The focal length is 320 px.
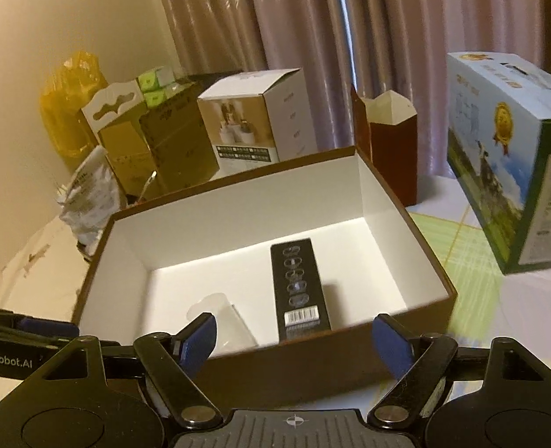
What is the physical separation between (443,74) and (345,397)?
3.852 feet

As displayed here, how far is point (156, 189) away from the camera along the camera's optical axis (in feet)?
3.756

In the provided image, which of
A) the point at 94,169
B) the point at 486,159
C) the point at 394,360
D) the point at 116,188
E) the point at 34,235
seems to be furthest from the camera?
the point at 34,235

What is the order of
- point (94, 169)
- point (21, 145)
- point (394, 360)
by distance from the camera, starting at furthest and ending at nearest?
point (21, 145)
point (94, 169)
point (394, 360)

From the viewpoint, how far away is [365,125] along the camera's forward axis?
1.259 ft

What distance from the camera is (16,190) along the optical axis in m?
1.201

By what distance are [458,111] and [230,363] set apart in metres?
0.441

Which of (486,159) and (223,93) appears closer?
(486,159)

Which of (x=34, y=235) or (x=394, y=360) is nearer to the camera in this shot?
(x=394, y=360)

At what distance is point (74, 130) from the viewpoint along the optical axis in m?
1.220

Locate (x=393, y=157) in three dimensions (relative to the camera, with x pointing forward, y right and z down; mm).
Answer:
(399, 150, -86)

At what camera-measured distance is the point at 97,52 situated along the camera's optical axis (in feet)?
4.439

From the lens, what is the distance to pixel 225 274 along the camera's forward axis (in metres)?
0.433

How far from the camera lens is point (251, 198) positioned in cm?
41.7

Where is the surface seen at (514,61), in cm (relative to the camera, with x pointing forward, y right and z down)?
(33.1, 33.1, -23.7)

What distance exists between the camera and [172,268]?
469 millimetres

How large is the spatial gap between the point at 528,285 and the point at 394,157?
234 mm

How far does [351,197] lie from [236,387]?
287mm

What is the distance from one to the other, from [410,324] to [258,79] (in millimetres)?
418

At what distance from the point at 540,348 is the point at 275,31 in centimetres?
144.4

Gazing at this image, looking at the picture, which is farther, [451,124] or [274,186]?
[451,124]

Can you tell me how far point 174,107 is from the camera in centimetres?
113.0

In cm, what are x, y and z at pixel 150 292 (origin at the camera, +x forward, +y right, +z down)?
(44.1, -18.0, 9.5)
